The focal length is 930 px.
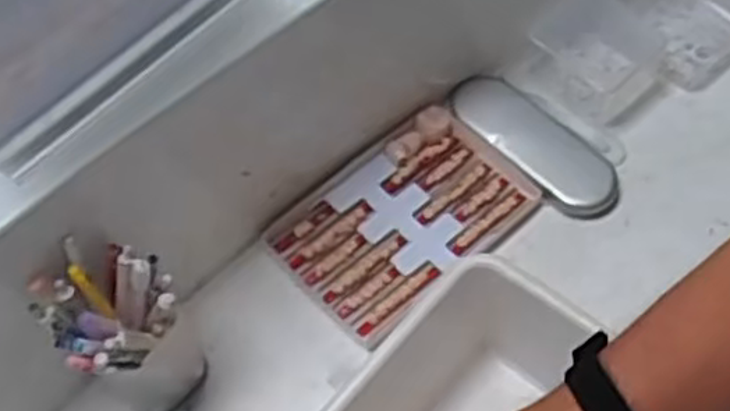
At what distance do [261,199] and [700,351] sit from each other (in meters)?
0.43

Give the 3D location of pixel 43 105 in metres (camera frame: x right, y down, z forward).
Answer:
(-0.199, -0.061, 0.605)

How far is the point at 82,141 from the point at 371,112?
305mm

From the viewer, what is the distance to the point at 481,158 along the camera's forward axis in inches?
31.83

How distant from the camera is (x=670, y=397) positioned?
0.44 meters

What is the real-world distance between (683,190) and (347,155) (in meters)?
0.29

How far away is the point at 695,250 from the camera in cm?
75.6

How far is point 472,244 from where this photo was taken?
768 mm

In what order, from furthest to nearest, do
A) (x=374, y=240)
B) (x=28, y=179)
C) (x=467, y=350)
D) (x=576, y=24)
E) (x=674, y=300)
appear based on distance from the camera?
1. (x=576, y=24)
2. (x=374, y=240)
3. (x=467, y=350)
4. (x=28, y=179)
5. (x=674, y=300)

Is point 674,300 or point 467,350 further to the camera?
point 467,350

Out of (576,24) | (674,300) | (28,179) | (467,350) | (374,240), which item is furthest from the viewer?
(576,24)

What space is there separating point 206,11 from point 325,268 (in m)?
0.23

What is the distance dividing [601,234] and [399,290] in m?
0.18

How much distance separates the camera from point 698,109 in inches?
32.74

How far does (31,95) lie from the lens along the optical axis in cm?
59.8

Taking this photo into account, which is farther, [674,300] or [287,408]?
[287,408]

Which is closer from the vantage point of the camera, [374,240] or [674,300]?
[674,300]

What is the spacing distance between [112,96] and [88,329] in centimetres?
15.2

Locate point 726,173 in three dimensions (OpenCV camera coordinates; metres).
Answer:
(0.313, -0.028, 0.783)

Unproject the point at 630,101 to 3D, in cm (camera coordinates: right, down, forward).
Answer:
(24.2, -9.5, 83.6)

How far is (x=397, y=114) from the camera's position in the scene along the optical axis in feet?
2.81

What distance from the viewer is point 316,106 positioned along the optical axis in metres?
0.84

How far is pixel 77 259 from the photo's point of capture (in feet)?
2.07
